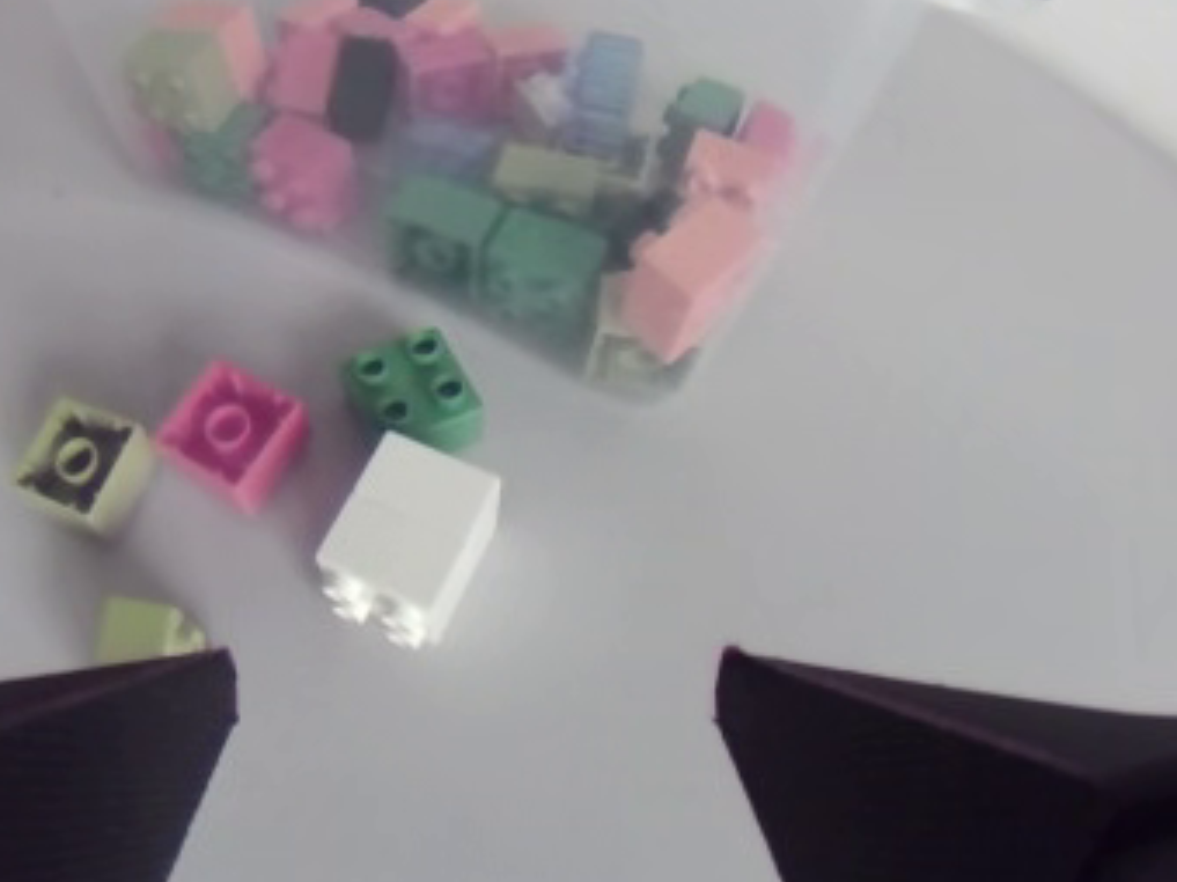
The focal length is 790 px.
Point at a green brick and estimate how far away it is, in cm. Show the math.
Position in the image: (418, 394)
Opposite edges: (368, 425), (467, 375)
Size in pixels = √((467 - 368)² + (425 - 375)²) = 111 px
Physical size ≈ 3.1 cm
Distance = focal length · physical size / size in pixels = 790 · 3.1 / 111 = 22.1 cm
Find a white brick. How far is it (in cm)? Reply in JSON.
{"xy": [414, 536], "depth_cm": 18.7}
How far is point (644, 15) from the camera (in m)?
0.118
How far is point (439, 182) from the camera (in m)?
0.196
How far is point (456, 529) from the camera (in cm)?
18.8
